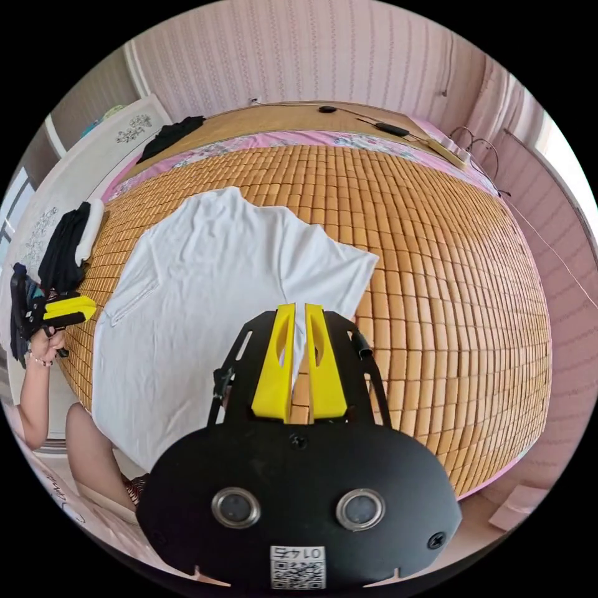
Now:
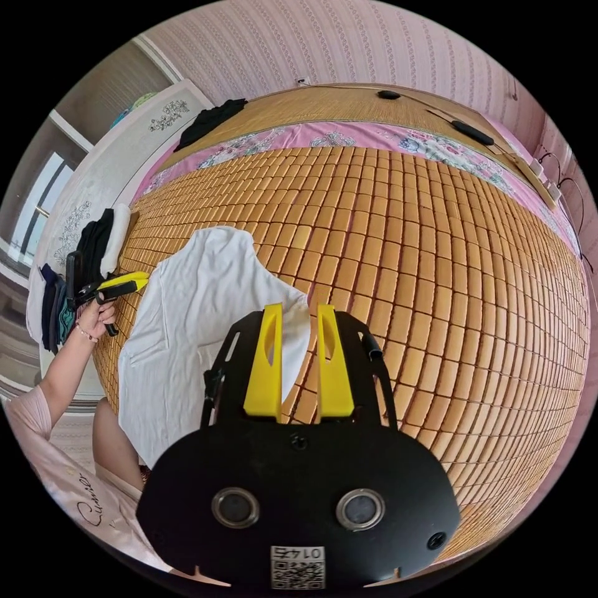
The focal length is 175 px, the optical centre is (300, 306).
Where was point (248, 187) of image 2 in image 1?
[227, 171]
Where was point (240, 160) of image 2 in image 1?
[214, 158]
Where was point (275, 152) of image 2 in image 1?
[243, 151]
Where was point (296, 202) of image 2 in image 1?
[266, 175]
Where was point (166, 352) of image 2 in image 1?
[159, 288]
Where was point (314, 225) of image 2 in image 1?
[281, 184]
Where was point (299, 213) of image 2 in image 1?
[270, 179]
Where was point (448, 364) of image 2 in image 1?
[384, 235]
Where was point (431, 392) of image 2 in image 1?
[381, 250]
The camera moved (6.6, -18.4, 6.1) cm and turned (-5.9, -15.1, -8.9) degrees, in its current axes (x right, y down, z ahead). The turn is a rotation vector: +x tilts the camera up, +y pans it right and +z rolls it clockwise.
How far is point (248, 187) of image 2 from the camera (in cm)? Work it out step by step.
Match in image 1: (227, 171)
Lens distortion: too large to triangulate
Estimated depth ≈ 30.3 cm
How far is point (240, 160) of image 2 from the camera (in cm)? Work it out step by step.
Match in image 1: (214, 158)
Lens distortion: too large to triangulate
Estimated depth ≈ 35.9 cm
